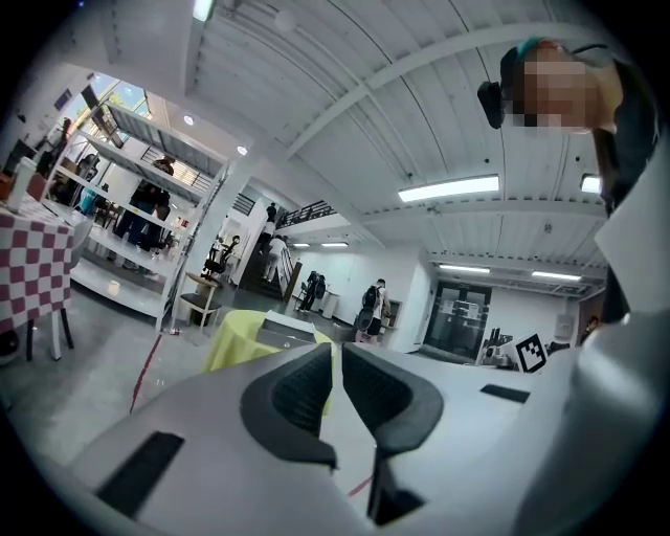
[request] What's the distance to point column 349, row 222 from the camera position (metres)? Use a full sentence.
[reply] The distance from the camera to point column 349, row 222 is 3.59 m.
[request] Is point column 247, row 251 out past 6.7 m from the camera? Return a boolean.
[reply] false
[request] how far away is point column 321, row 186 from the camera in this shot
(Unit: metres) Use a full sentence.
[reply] The range from the camera to point column 321, row 186 is 2.66 m.
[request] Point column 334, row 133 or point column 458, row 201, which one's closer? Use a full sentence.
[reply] The nearer to the camera, of point column 458, row 201 and point column 334, row 133, is point column 334, row 133.
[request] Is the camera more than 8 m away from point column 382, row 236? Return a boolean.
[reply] false
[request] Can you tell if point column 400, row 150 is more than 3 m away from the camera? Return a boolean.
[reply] false
